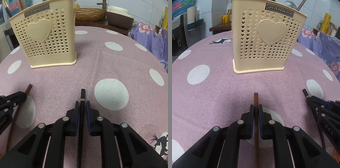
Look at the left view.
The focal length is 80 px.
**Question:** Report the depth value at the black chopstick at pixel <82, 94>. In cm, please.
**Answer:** roughly 13.5 centimetres

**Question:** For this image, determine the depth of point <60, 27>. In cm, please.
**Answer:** roughly 11.0 centimetres

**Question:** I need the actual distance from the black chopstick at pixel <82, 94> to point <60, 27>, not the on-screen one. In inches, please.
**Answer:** roughly 5.0 inches

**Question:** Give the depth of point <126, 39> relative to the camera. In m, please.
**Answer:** roughly 0.314 metres

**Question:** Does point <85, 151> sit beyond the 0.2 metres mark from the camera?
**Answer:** no

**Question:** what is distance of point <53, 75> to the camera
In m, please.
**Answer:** roughly 0.168 metres

